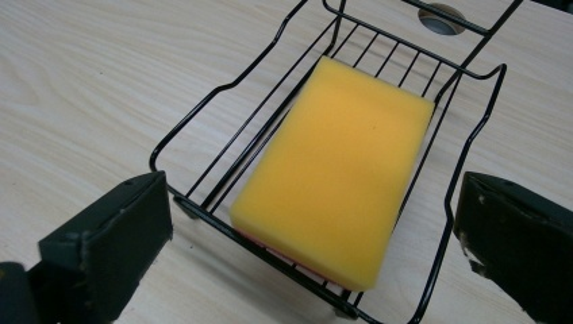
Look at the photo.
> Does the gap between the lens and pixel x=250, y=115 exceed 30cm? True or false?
false
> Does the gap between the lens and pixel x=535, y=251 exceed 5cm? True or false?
true
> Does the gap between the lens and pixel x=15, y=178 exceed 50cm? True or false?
false
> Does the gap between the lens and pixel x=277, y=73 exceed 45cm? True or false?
false
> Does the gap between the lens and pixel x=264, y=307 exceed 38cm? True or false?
false
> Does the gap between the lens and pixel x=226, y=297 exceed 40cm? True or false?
false
